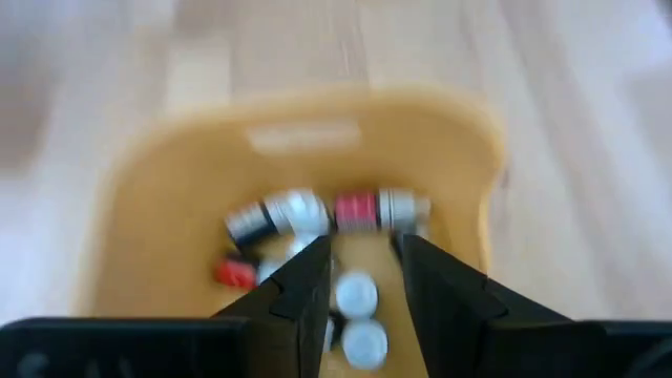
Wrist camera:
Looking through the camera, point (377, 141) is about 5.8 inches away.
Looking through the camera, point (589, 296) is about 6.2 inches away.
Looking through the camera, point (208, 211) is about 6.7 inches away.
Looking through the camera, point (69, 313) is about 7.7 inches away.
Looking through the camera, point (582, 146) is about 7.1 inches away.
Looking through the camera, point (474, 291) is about 2.7 inches away.
